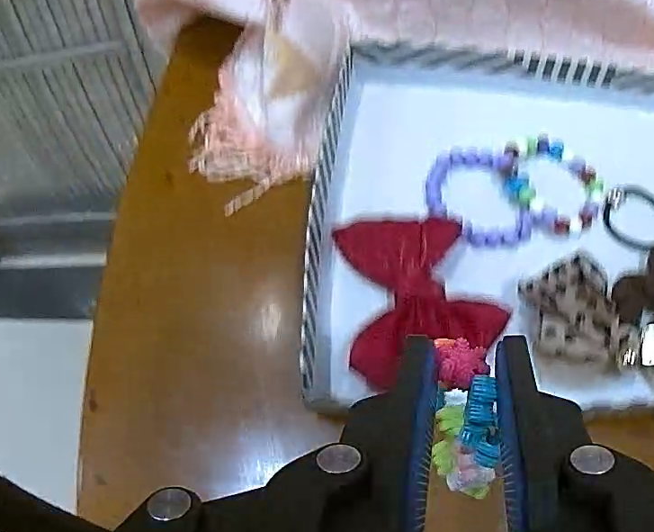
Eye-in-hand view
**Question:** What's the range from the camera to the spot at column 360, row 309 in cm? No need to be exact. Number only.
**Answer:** 29

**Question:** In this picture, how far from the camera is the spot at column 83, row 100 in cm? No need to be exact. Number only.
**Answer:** 87

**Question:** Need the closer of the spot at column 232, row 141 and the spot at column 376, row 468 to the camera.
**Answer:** spot at column 376, row 468

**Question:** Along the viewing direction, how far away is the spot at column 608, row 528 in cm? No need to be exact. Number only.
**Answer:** 6

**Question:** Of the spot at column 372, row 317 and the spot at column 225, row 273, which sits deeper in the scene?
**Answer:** spot at column 225, row 273

